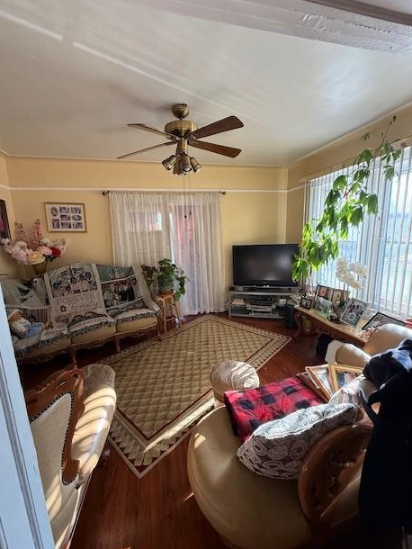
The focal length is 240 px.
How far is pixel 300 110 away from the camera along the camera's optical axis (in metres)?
2.12

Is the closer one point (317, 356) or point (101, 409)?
point (101, 409)

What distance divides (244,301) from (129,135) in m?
2.79

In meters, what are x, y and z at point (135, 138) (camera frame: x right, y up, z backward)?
(-0.76, 1.47, -2.56)

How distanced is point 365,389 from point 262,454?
0.56m

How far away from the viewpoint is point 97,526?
1163 mm

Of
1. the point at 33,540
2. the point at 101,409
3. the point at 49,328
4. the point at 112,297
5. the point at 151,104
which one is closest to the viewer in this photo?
the point at 33,540

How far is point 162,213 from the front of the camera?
3.67 metres

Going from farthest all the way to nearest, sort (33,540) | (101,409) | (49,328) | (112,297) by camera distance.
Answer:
1. (112,297)
2. (49,328)
3. (101,409)
4. (33,540)

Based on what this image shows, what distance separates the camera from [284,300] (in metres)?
3.71

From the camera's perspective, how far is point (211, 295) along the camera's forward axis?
4.06 metres

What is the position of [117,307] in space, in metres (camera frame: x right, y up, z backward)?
(-1.19, -0.45, -3.14)

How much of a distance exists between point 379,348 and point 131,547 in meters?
1.91

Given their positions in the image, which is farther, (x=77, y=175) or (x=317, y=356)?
(x=77, y=175)

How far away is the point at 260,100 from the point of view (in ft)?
6.37

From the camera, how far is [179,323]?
144 inches

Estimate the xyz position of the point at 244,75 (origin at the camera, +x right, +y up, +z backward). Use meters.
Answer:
(0.26, 1.35, -1.62)

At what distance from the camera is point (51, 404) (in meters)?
0.80

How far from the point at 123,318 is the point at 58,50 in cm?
238

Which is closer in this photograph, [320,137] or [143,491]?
[143,491]

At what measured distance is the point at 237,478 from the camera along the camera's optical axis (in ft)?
3.23

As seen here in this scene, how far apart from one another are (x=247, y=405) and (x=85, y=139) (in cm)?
295

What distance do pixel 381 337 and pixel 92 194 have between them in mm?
3734
